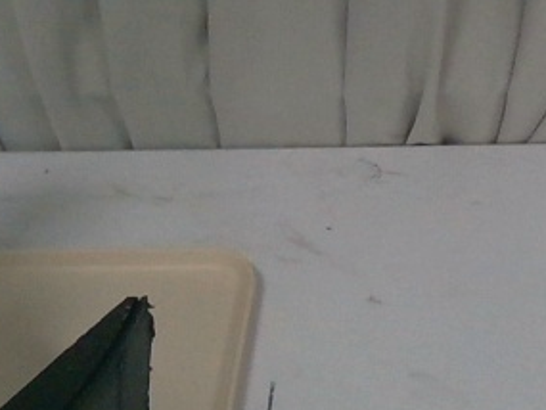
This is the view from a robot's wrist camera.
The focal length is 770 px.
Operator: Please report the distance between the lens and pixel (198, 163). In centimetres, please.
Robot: 61.5
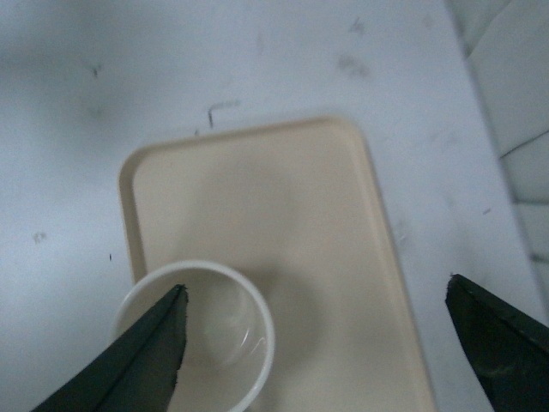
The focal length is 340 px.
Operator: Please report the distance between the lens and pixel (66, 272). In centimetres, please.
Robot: 27.6
